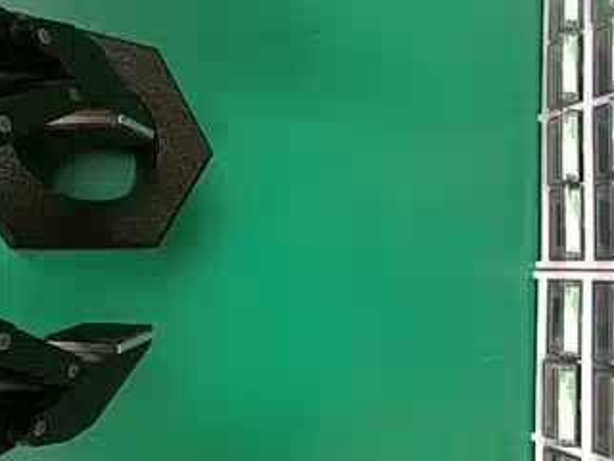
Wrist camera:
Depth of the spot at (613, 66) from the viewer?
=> Looks like 37.4 cm.
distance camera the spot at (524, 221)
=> Around 41.1 cm.
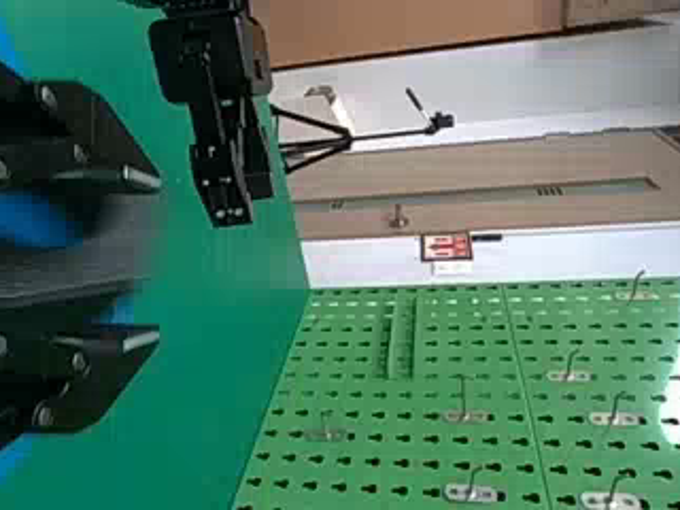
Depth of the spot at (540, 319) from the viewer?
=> Looks like 101.4 cm.
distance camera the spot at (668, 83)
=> Around 248.0 cm.
